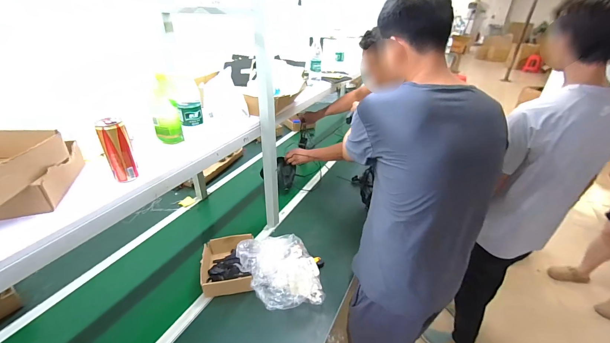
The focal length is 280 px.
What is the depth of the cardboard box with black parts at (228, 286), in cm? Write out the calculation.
Opposite edges: (226, 236), (226, 295)
Actual span: about 22.5 cm
Span in pixels = 295 - 236 = 59 px
Depth = focal length * actual span / span in pixels = 280 * 22.5 / 59 = 106.8 cm
